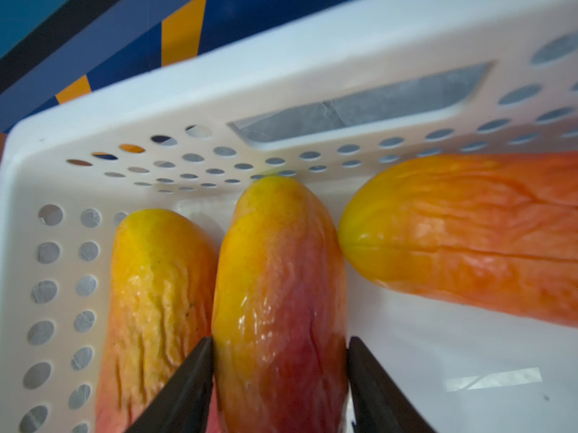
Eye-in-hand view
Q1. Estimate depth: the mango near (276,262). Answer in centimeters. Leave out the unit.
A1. 8.0

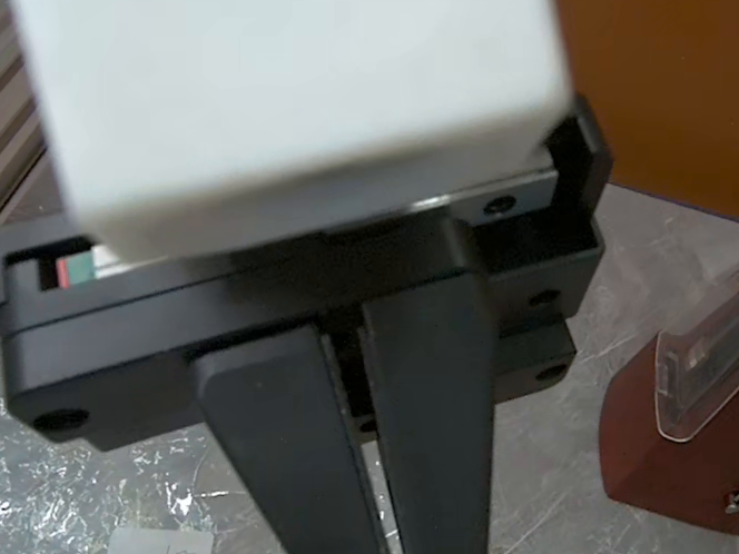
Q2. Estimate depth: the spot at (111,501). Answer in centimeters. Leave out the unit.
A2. 42.0

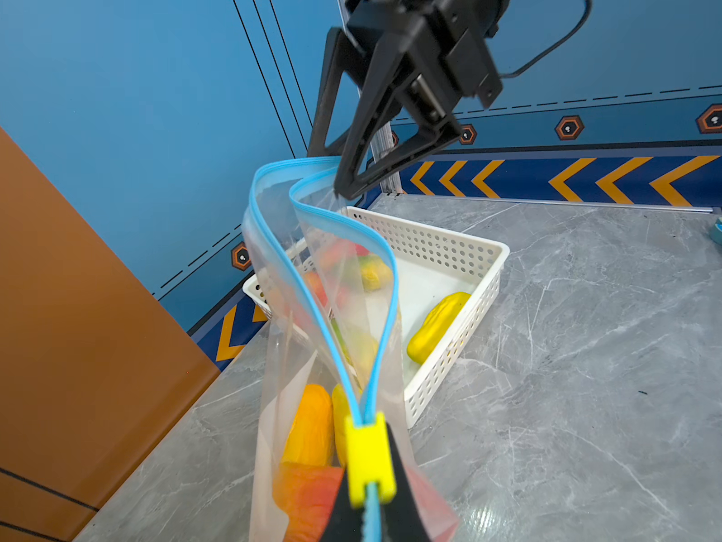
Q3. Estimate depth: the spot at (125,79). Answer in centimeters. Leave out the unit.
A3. 37.3

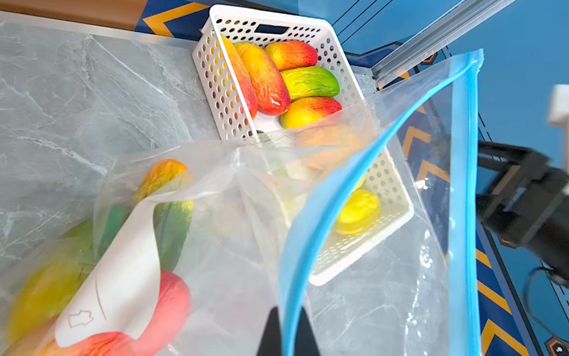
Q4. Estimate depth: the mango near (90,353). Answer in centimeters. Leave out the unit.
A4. 22.6

